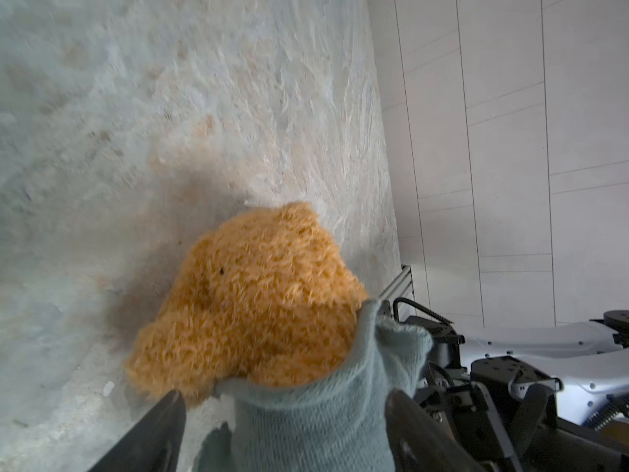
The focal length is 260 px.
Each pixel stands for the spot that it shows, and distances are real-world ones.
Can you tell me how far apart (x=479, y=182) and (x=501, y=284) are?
24.5 centimetres

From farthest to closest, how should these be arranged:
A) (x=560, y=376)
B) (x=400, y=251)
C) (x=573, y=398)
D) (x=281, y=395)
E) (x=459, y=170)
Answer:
(x=400, y=251), (x=459, y=170), (x=560, y=376), (x=573, y=398), (x=281, y=395)

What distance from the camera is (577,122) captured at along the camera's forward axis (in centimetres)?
59.8

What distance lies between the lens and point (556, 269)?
25.83 inches

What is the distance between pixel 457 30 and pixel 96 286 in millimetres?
825

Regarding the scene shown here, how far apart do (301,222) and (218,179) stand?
0.435 feet

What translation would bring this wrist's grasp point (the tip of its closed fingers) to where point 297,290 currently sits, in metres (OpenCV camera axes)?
(0.000, -0.023, 0.075)

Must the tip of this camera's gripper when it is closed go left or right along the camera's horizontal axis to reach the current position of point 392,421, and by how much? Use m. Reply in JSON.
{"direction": "right", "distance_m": 0.037}

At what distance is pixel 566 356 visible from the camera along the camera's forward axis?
398 millimetres

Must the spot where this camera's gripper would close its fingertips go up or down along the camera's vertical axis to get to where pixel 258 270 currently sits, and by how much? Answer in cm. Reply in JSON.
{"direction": "up", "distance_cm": 3.5}

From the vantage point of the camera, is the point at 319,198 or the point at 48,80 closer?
the point at 48,80

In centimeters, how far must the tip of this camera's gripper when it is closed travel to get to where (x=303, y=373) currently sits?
5.4

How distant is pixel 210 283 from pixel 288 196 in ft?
0.731

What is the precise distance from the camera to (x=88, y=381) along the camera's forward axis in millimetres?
163

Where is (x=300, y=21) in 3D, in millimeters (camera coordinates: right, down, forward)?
(-24, -312, 430)

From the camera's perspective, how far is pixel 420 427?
0.236 ft

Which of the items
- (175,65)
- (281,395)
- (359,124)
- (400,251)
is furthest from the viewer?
(400,251)

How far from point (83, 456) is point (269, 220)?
7.83 inches

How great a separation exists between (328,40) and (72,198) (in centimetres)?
48.8

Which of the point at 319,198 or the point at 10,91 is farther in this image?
the point at 319,198

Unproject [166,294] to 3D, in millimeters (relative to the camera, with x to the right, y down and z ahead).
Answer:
(-130, 47, 215)

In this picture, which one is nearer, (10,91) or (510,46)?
(10,91)

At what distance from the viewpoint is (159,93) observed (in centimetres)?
22.6

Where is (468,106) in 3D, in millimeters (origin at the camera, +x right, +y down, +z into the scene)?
(353, -280, 680)

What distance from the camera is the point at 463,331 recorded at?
0.462 m

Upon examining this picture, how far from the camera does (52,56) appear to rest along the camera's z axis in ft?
0.545

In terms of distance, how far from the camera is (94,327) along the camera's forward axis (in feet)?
0.556
